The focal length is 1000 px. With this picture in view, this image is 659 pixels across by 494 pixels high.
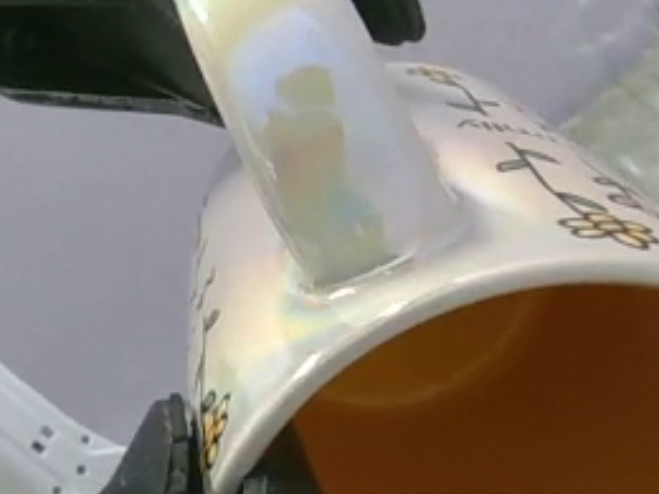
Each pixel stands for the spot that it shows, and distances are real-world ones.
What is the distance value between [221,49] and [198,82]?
0.053 m

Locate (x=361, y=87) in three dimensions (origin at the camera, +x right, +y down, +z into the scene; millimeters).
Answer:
(4, -18, 117)

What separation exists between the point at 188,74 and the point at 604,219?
0.259ft

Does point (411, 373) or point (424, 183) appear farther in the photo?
point (411, 373)

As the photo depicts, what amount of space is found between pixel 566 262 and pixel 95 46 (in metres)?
0.114

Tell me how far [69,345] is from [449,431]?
0.715 metres

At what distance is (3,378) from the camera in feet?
1.734

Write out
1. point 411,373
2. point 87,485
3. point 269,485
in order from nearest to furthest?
point 269,485 → point 411,373 → point 87,485

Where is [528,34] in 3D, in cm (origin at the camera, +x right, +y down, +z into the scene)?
(16.1, -17.3, 83.5)

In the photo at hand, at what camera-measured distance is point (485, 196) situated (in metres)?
0.130

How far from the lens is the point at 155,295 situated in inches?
33.91

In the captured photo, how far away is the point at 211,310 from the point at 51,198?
69.5 centimetres

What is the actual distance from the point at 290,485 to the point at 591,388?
3.78 inches

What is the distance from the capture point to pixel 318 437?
0.623ft

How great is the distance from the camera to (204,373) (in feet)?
0.442

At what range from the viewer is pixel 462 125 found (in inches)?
6.22

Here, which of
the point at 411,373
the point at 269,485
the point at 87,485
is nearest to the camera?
the point at 269,485

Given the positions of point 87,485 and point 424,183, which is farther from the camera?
point 87,485

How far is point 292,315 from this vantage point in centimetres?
12.2

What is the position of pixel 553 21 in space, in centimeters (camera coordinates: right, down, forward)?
(18.2, -18.3, 83.6)

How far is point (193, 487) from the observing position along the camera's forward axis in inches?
4.42

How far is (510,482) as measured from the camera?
0.609 ft

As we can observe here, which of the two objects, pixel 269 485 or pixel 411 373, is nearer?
pixel 269 485
